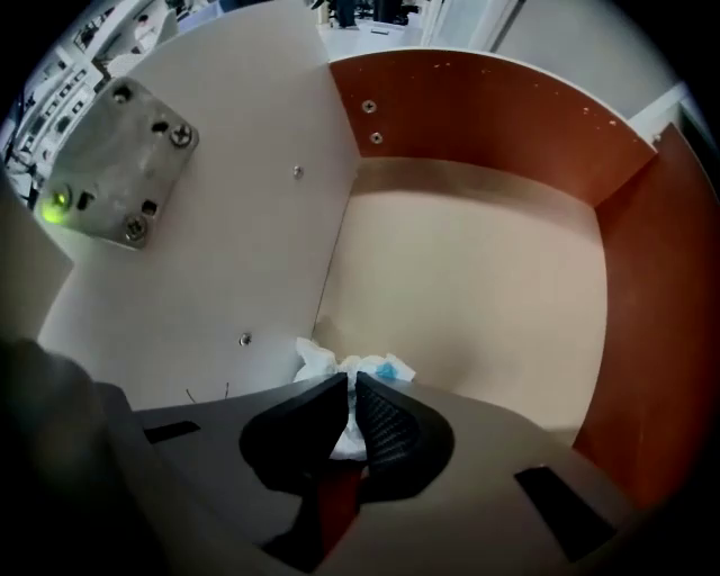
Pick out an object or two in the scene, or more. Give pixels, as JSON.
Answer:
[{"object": "drawer", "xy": [484, 114]}, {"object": "wad", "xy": [321, 361]}]

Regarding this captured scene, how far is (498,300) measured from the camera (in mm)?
102

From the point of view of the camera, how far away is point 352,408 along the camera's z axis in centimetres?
10.1

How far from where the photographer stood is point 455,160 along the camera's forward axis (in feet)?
0.420

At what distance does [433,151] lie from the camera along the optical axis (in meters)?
0.128

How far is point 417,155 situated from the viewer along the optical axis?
13.8 cm

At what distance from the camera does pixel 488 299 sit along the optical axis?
0.105 meters

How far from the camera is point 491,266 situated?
0.352 ft
